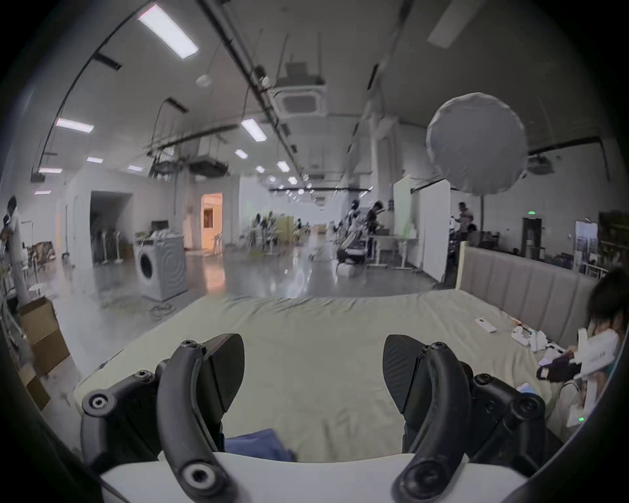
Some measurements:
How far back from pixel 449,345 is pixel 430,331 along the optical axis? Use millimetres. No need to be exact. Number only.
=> 153
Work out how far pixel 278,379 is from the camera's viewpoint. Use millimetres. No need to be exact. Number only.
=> 533
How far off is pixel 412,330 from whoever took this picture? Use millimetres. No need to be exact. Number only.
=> 822
